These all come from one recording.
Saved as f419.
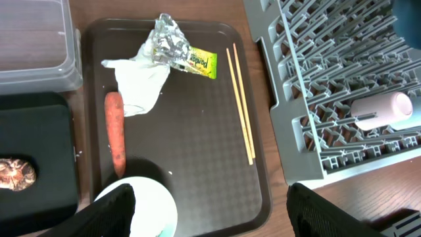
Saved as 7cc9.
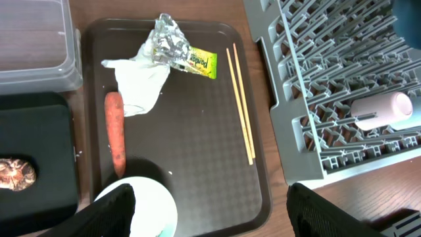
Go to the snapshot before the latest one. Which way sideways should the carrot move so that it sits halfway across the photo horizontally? right
